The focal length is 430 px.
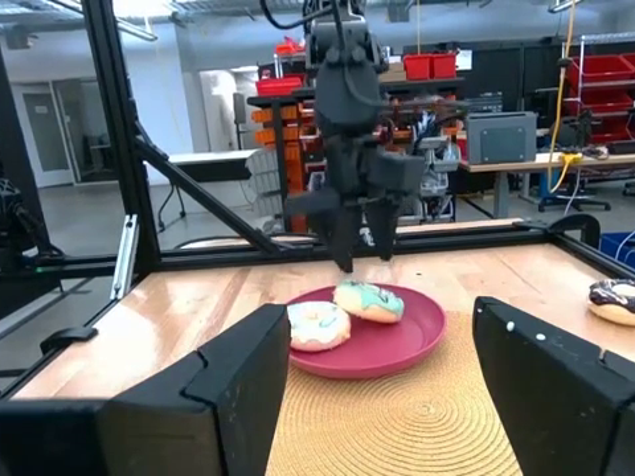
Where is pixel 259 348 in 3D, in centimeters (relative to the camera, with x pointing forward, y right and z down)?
(7.6, -1.0, 1.9)

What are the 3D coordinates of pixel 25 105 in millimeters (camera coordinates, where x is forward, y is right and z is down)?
(4548, -2982, -1362)

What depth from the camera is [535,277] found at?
1.934 ft

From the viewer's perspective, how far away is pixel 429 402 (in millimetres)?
361

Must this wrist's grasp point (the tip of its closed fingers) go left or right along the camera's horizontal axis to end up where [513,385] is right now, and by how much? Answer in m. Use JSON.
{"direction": "right", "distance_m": 0.022}

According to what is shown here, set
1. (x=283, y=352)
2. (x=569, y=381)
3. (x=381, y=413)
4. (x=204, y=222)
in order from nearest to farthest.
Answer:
1. (x=569, y=381)
2. (x=283, y=352)
3. (x=381, y=413)
4. (x=204, y=222)

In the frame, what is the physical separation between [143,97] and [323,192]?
15.844 ft

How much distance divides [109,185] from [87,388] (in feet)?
17.554

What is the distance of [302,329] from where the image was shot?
451 millimetres

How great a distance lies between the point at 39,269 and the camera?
77.9 centimetres

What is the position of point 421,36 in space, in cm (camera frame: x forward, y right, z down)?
(406.7, 100.2, -194.0)

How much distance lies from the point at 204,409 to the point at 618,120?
13.242 ft

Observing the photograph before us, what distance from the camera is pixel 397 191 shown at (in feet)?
1.513

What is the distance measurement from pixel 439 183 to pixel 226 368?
2.155 meters

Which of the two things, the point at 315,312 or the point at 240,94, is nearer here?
the point at 315,312

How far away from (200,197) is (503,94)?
350.7 centimetres

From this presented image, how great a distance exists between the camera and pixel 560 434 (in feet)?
0.225

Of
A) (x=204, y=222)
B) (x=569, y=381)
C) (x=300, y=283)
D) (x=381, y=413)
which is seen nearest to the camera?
(x=569, y=381)

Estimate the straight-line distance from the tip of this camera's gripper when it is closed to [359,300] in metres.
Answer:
0.364

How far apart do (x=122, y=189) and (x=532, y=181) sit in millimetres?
3662

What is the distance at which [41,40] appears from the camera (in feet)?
14.783

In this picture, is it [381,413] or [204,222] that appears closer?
[381,413]

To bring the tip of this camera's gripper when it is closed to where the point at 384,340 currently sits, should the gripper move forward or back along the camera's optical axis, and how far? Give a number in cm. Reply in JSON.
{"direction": "forward", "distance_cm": 34.6}

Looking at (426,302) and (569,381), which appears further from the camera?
(426,302)

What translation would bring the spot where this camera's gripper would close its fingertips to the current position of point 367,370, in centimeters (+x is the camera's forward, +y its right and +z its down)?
(27.4, 2.8, 10.0)

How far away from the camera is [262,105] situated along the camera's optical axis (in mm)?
2402

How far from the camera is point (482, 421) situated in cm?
33.3
